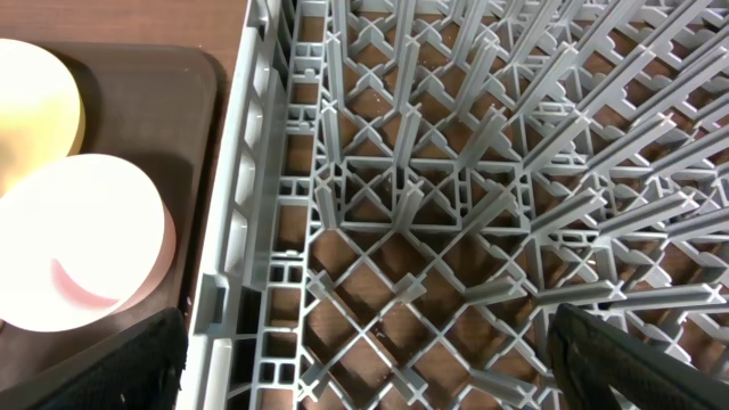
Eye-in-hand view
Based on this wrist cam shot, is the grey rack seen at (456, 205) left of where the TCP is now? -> no
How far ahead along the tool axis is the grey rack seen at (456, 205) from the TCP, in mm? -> about 192 millimetres
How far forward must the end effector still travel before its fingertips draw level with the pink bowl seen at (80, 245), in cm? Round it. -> about 17 centimetres
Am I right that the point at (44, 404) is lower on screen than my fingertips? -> yes
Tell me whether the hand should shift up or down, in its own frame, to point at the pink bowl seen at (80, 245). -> down
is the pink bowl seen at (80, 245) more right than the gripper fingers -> no
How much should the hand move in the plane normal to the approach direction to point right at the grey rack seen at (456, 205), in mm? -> right by 73 millimetres and down by 51 millimetres
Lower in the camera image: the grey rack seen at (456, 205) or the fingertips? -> the fingertips
